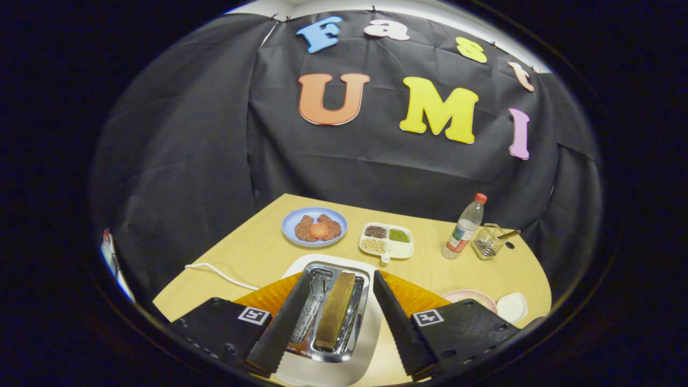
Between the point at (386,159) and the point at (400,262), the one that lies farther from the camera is the point at (386,159).
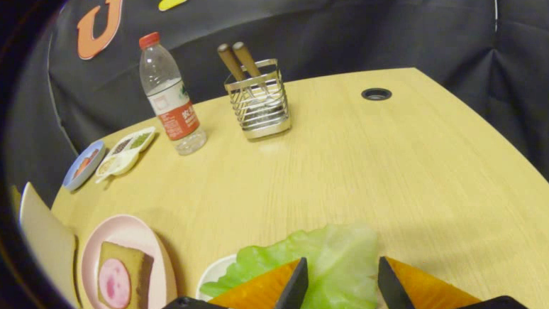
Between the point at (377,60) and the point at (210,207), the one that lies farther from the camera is the point at (377,60).
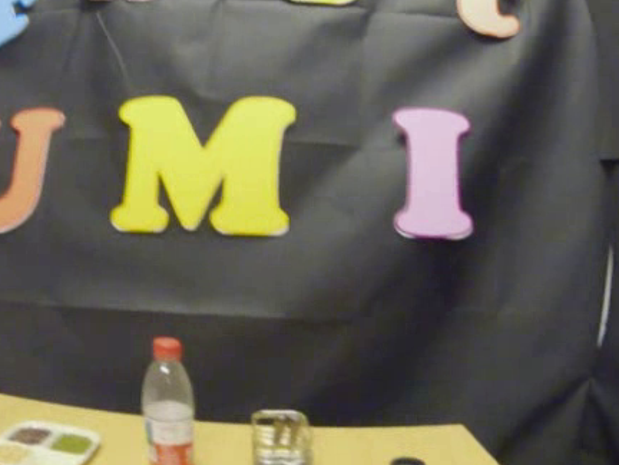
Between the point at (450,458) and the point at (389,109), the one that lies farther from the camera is the point at (389,109).
